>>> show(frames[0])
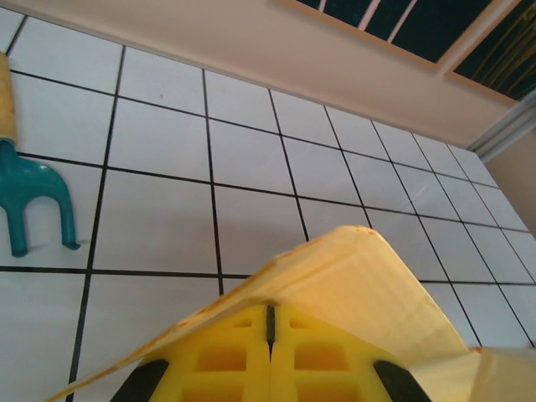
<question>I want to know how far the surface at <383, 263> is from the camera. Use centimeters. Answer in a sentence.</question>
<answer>The distance from the camera to the surface at <383, 263> is 8.8 cm.</answer>
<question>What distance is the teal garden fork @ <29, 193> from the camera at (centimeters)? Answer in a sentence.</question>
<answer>The teal garden fork @ <29, 193> appears at a camera distance of 24.7 cm.</answer>
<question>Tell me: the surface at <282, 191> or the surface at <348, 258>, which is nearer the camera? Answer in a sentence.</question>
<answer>Between the surface at <282, 191> and the surface at <348, 258>, the one more in the foreground is the surface at <348, 258>.</answer>
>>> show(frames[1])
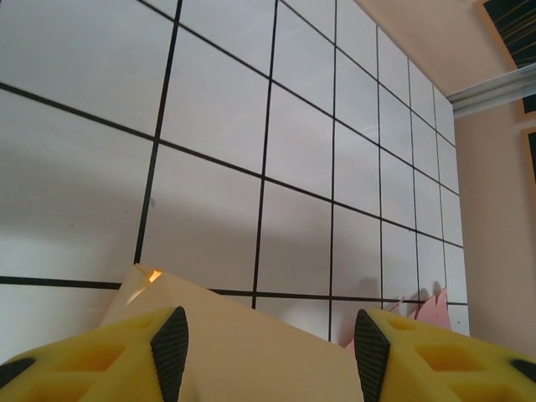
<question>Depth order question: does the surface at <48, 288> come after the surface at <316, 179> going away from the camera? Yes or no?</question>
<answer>No</answer>
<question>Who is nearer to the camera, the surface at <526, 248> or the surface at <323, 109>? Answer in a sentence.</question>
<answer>Of the surface at <526, 248> and the surface at <323, 109>, the one in front from the camera's view is the surface at <323, 109>.</answer>
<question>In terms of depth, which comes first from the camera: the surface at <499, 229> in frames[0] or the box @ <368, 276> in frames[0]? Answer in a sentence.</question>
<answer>Comparing the surface at <499, 229> in frames[0] with the box @ <368, 276> in frames[0], the nearer to the camera is the box @ <368, 276> in frames[0].</answer>
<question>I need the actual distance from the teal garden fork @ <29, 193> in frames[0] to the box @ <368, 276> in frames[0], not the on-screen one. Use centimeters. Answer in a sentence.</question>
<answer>Taking depth into account, the teal garden fork @ <29, 193> in frames[0] and the box @ <368, 276> in frames[0] are 26.0 cm apart.</answer>
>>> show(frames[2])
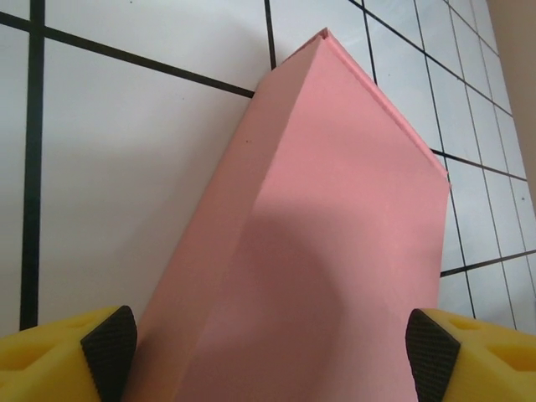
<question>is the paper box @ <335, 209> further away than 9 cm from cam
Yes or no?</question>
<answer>Yes</answer>
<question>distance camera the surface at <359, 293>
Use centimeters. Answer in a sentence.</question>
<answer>The camera is separated from the surface at <359, 293> by 11.6 cm.</answer>
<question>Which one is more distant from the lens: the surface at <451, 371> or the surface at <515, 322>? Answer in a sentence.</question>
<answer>Comparing how far the surface at <451, 371> and the surface at <515, 322> are from the camera, the farther is the surface at <515, 322>.</answer>
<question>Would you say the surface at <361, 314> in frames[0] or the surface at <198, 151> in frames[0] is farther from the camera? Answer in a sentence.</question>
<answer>Seen from the camera, of the surface at <361, 314> in frames[0] and the surface at <198, 151> in frames[0] the further one is the surface at <198, 151> in frames[0].</answer>
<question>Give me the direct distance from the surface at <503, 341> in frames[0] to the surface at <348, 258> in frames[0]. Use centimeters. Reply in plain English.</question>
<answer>Straight-line distance, the surface at <503, 341> in frames[0] to the surface at <348, 258> in frames[0]: 42.2 cm.</answer>
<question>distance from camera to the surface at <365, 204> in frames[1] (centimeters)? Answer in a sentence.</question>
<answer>Along the camera's viewing axis, the surface at <365, 204> in frames[1] is 40.1 cm out.</answer>
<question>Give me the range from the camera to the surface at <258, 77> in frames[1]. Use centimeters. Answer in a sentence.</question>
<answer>Measured from the camera, the surface at <258, 77> in frames[1] is 30.8 cm away.</answer>
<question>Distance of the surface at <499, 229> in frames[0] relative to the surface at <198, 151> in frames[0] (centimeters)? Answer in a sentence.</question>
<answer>The distance separating the surface at <198, 151> in frames[0] and the surface at <499, 229> in frames[0] is roughly 51.1 cm.</answer>
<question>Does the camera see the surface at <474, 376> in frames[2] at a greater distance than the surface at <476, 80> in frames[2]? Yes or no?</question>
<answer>No</answer>
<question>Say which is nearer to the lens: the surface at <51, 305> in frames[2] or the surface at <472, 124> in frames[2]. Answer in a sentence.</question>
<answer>Of the surface at <472, 124> in frames[2] and the surface at <51, 305> in frames[2], the one nearer the lens is the surface at <51, 305> in frames[2].</answer>
